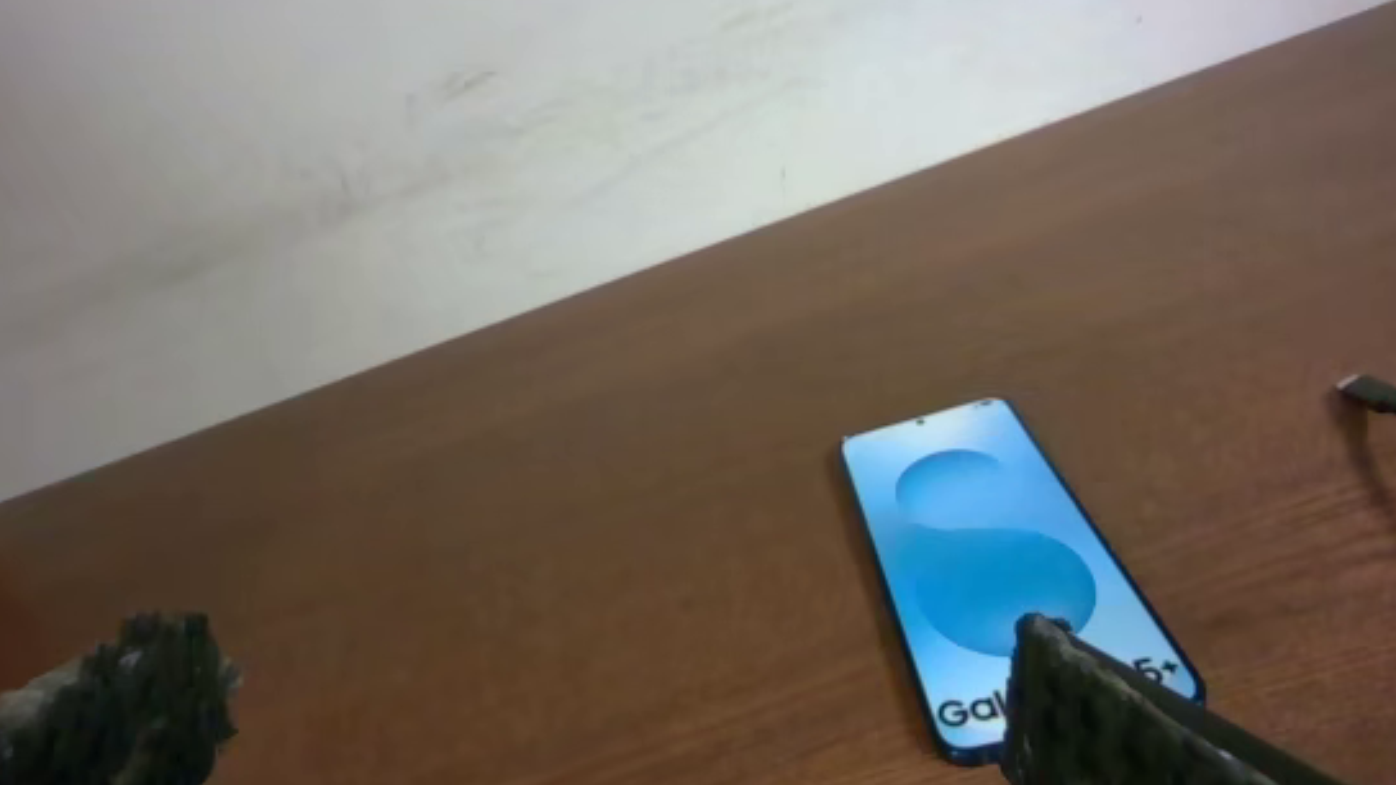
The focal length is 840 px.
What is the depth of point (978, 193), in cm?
54.9
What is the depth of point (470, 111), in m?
0.566
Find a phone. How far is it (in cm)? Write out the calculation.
Pixel: (991, 547)
Edges: (895, 610), (1105, 542)
Span in the image = √((1105 - 895)² + (610 - 542)²) = 221 px
Real span ≈ 7.4 cm
Distance from the camera = focal length × real span / span in the image = 840 × 7.4 / 221 = 28.1 cm
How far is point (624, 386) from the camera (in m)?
0.499
